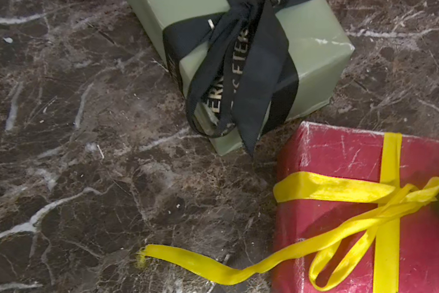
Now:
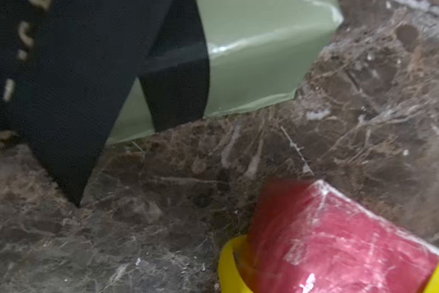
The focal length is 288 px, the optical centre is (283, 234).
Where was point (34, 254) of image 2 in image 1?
[204, 218]
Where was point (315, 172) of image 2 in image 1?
hidden
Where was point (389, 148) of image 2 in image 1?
[394, 119]
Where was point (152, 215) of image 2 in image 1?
[262, 186]
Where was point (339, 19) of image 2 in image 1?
[353, 48]
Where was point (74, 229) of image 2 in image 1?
[223, 201]
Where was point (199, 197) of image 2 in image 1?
hidden
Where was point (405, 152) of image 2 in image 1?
[405, 119]
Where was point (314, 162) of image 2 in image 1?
hidden
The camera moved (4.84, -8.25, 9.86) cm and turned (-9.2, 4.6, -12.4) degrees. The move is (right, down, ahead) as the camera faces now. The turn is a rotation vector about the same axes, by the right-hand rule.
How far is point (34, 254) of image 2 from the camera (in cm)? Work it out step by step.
In image 1: (204, 218)
Lens distortion: small
Corrected for the turn = (204, 218) rotated by (9.2, -4.6, 12.4) degrees = (187, 150)
Parallax in x = 187 - 34 = 153 px
Pixels from centre = 187 - 283 = -96 px
Depth = (focal length × move right - pixels from centre × move ahead) / parallax = (288 × 4.84 - (-96) × 9.86) / 153 = (1393.92 - (-946.56)) / 153 = 2340.48 / 153 = 15.3 cm
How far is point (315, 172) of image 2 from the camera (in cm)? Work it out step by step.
In image 1: hidden, so can't triangulate
Depth ≈ 18.7 cm
